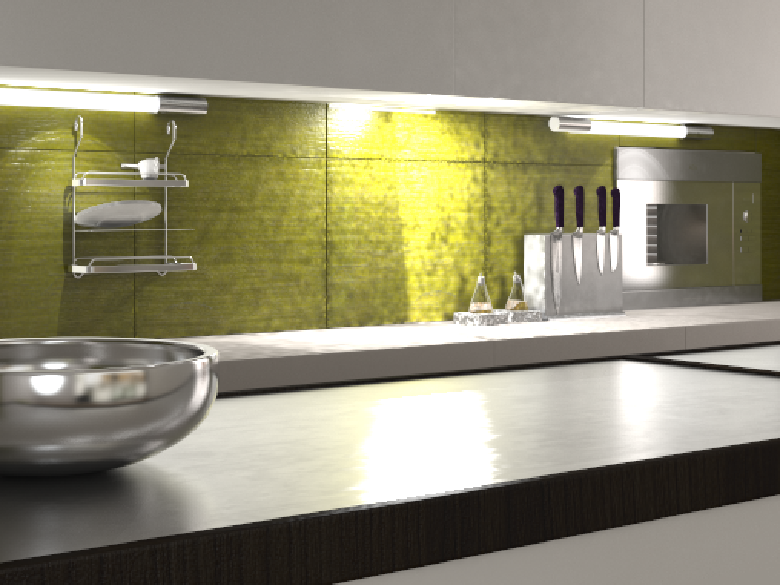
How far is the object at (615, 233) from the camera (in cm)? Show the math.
Edge pixels: (614, 187), (615, 270)
Physical size ≈ 22.5 cm
Size in pixels = √((615 - 614)² + (270 - 187)²) = 83 px
Focal length ≈ 1360 px
Depth = focal length × physical size / size in pixels = 1360 × 22.5 / 83 = 368.7 cm
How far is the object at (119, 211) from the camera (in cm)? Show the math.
Edge pixels: (76, 216), (161, 208)
Physical size ≈ 17.9 cm
Size in pixels = √((161 - 76)² + (216 - 208)²) = 85 px
Depth = focal length × physical size / size in pixels = 1360 × 17.9 / 85 = 286.4 cm
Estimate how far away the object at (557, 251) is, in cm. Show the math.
Edge pixels: (559, 184), (555, 312)
Physical size ≈ 33.3 cm
Size in pixels = √((559 - 555)² + (312 - 184)²) = 128 px
Depth = focal length × physical size / size in pixels = 1360 × 33.3 / 128 = 353.8 cm
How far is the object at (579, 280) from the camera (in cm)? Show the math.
Edge pixels: (523, 275), (622, 275)
Physical size ≈ 26.5 cm
Size in pixels = 622 - 523 = 99 px
Depth = focal length × physical size / size in pixels = 1360 × 26.5 / 99 = 364.0 cm
